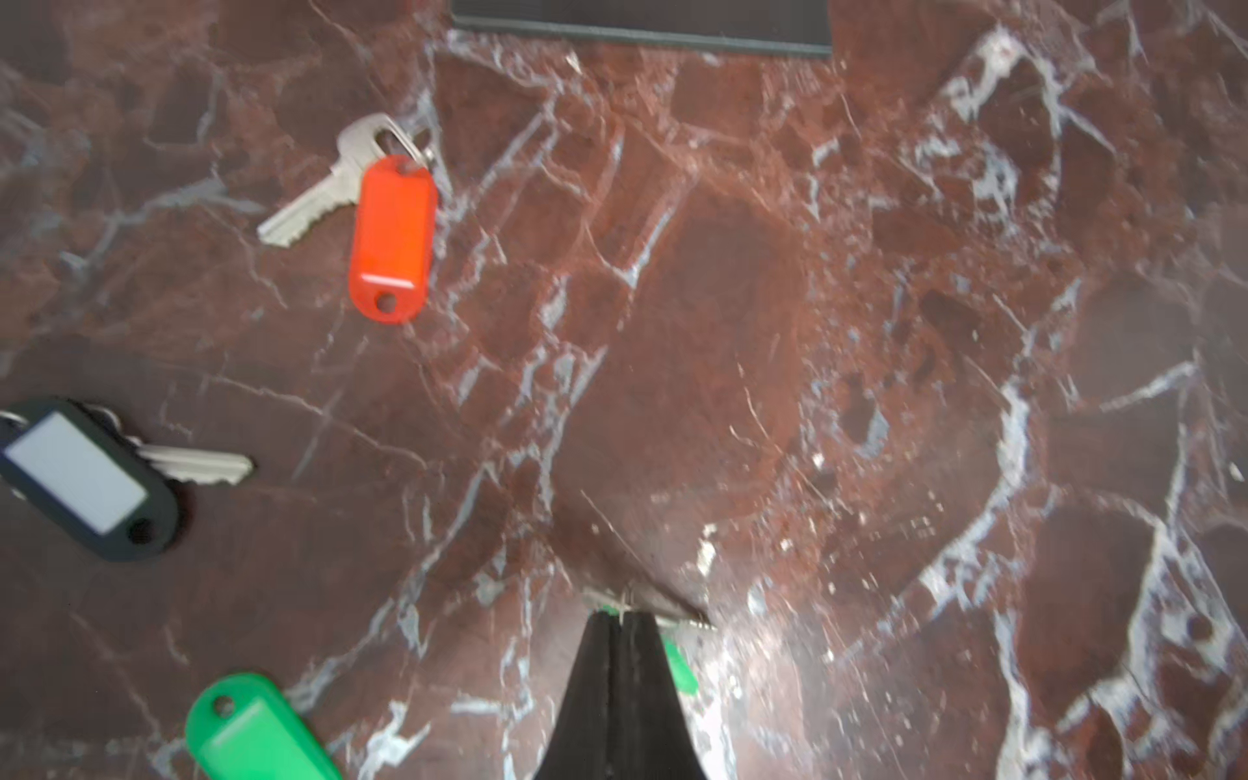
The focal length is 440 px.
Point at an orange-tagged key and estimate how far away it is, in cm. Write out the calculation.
Pixel: (392, 253)
Endpoints: (384, 321), (403, 155)
Size in pixels = √((403 − 384)² + (321 − 155)²) = 167 px
Real size ≈ 5.0 cm
Depth = focal length × real size ÷ size in pixels = 440 × 5.0 ÷ 167 = 13.2 cm
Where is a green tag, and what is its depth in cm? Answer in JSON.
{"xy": [249, 740], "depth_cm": 11.7}
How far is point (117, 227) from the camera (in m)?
0.13
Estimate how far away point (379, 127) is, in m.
0.14
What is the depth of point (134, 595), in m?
0.12
